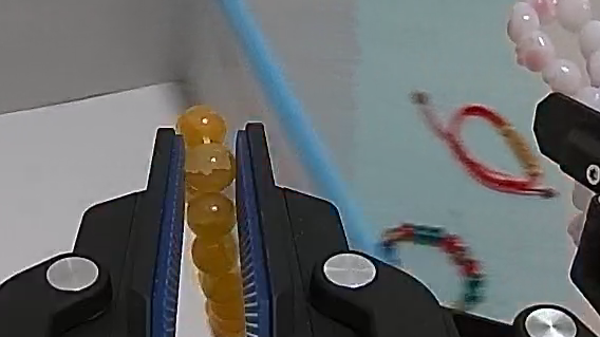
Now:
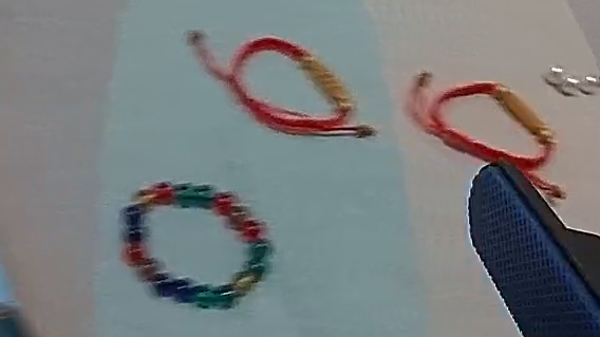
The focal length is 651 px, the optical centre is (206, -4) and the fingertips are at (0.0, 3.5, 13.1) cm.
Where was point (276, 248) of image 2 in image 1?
[488, 282]
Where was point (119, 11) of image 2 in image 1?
[352, 63]
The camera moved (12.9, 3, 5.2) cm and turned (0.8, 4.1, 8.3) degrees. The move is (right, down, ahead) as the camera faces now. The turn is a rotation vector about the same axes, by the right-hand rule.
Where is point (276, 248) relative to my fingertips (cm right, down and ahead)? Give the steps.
Same point in image 1: (488, 282)
Lens distortion: too large to triangulate
Estimated depth ≈ 27.9 cm
Right of the camera ≈ 3.2 cm
Down from the camera ≈ 11.4 cm
Offset = (right, down, depth) - fingertips = (3.2, 11.4, 27.9) - (0.0, 3.5, 13.1) = (3.2, 7.9, 14.8) cm
Would the fingertips close on that exact spot? no
